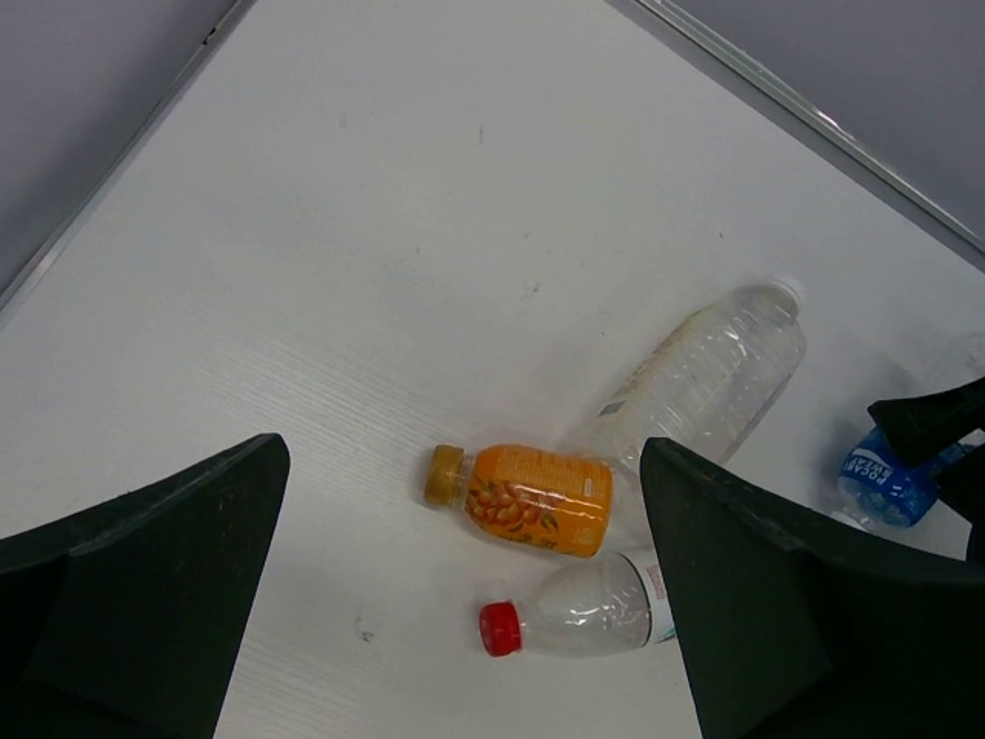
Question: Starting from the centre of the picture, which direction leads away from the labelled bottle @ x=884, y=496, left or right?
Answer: Left.

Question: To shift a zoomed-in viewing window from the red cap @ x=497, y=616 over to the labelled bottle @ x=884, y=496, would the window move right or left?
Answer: Right.

